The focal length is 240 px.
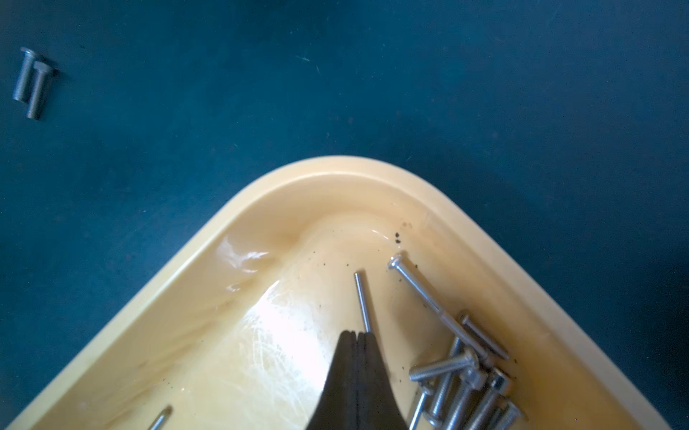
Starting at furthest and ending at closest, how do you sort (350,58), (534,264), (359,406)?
(350,58)
(534,264)
(359,406)

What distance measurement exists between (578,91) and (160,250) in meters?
0.263

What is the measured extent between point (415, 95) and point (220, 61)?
0.129 metres

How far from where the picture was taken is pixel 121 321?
79mm

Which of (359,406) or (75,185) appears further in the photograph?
(75,185)

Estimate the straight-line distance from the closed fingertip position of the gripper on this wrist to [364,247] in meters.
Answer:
0.052

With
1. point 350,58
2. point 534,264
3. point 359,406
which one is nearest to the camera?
point 359,406

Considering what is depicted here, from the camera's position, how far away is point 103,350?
78 mm

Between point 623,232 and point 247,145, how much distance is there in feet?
0.709

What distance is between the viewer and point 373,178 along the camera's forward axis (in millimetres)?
80

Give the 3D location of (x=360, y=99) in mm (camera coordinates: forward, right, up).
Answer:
(149, 7, 64)

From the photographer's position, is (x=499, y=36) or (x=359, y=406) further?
(x=499, y=36)

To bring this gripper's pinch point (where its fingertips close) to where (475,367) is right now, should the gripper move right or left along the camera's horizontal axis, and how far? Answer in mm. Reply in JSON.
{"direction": "right", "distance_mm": 60}

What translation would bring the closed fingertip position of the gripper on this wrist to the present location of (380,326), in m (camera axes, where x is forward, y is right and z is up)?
(0.036, 0.016, -0.008)

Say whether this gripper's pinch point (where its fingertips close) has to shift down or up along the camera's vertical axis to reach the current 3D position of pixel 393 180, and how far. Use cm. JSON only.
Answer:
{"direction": "up", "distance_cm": 6.0}

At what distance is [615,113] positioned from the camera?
13.5cm

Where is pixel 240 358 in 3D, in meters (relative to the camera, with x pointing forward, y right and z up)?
(0.136, -0.062, -0.078)

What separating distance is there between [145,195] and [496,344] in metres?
0.218

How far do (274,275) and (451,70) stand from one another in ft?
0.504

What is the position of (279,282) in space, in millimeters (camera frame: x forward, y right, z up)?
(138, -40, -38)

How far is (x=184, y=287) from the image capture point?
86mm

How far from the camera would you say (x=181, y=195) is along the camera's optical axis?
0.498 ft

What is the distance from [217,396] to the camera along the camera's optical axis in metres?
0.135

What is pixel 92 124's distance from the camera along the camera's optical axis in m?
0.163

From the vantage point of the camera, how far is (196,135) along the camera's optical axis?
15.5 centimetres

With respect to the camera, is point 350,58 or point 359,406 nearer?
point 359,406

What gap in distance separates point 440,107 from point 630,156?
0.105m
